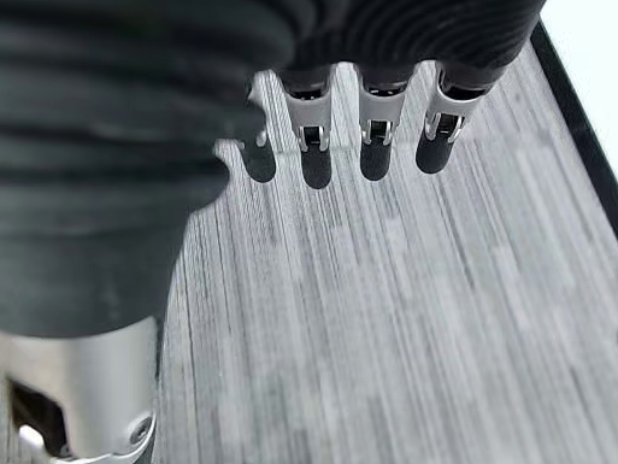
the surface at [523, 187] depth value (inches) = 31.1
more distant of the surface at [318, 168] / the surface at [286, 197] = surface at [286, 197]
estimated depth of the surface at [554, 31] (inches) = 34.1
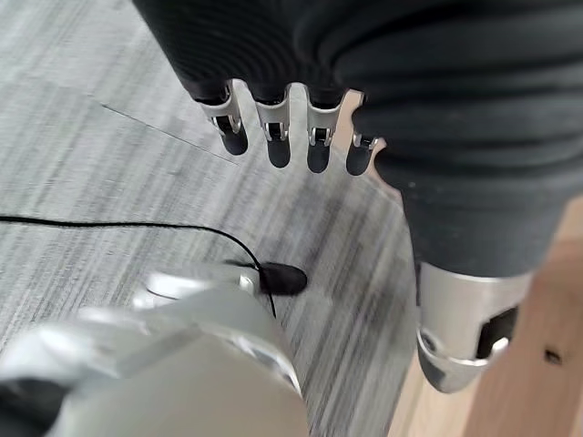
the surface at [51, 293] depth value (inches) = 21.2
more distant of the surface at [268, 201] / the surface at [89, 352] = surface at [268, 201]
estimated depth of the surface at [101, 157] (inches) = 22.9
